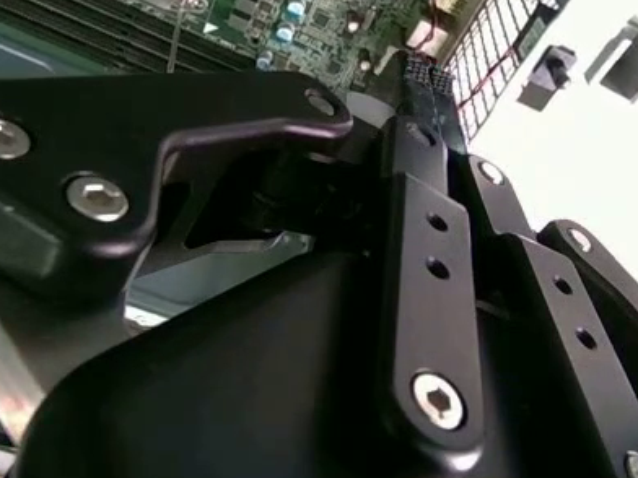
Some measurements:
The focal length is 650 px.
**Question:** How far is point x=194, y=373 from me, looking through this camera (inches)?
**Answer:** Approx. 2.7 inches

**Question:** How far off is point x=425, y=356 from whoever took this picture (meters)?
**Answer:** Approx. 0.074 meters

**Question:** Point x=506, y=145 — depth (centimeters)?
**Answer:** Approx. 18.7 centimeters

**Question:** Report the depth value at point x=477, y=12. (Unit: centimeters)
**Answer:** Approx. 27.6 centimeters

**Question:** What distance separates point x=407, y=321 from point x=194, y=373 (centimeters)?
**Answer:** Approx. 2.5 centimeters

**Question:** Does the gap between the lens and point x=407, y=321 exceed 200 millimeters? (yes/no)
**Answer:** No

